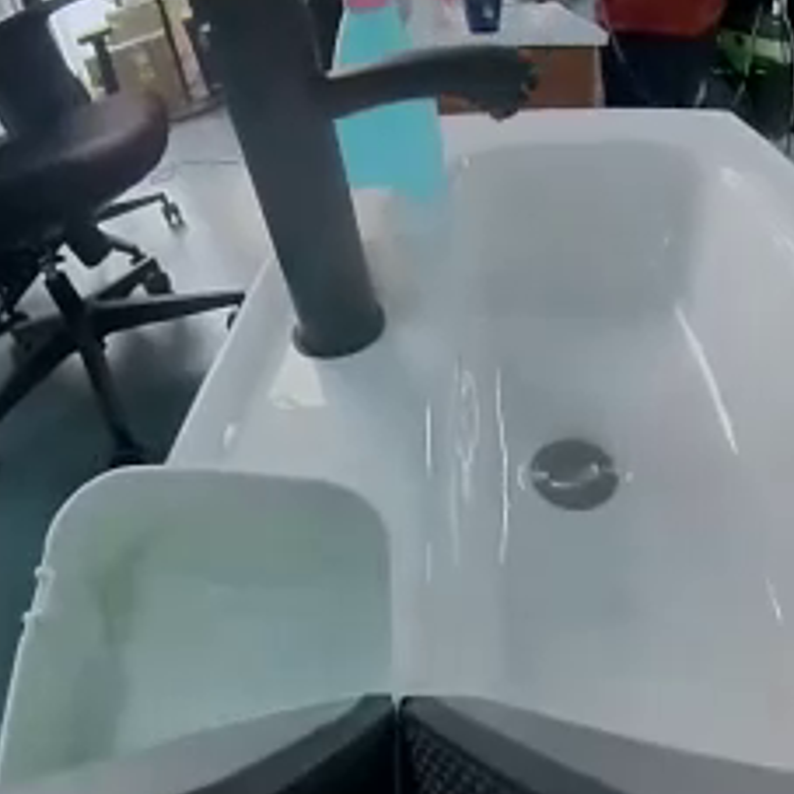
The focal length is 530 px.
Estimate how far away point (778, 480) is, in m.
0.284
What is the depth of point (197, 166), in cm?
199.2
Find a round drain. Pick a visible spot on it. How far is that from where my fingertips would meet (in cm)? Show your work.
Where the fingertips would meet: at (423, 682), depth ≈ 11.0 cm
Round drain: at (568, 470), depth ≈ 34.7 cm
Ahead = object depth - fingertip depth = 34.7 - 11.0 = 23.7 cm
Right of the fingertips ≈ 11.5 cm
Down from the fingertips ≈ -3.2 cm
Straight-line distance = sqrt(ahead^2 + right^2 + down^2) = sqrt(23.7^2 + 11.5^2 + (-3.2)^2) = 26.5 cm
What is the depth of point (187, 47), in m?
2.552
